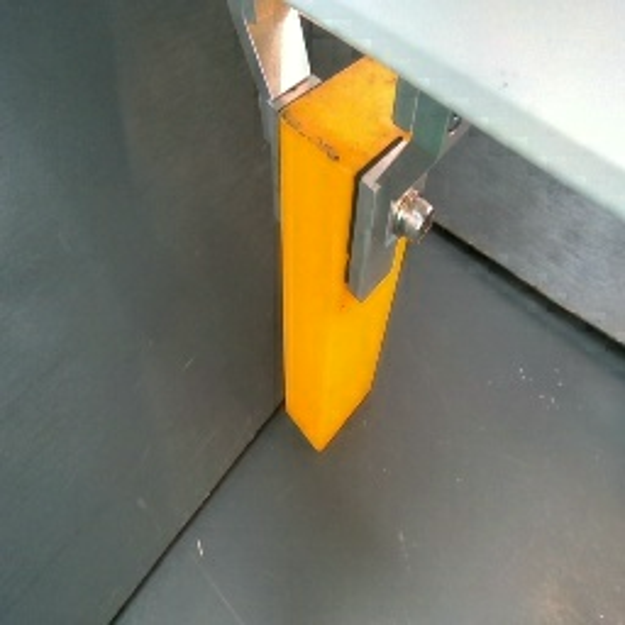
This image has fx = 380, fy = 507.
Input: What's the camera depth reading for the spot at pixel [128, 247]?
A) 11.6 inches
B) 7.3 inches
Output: B
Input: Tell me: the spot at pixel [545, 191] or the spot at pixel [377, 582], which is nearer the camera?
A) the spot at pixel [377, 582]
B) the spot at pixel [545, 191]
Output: A
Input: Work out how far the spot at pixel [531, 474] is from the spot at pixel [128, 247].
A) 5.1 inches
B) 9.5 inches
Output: B
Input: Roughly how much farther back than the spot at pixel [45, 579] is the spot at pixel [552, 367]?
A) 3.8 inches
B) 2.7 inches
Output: A
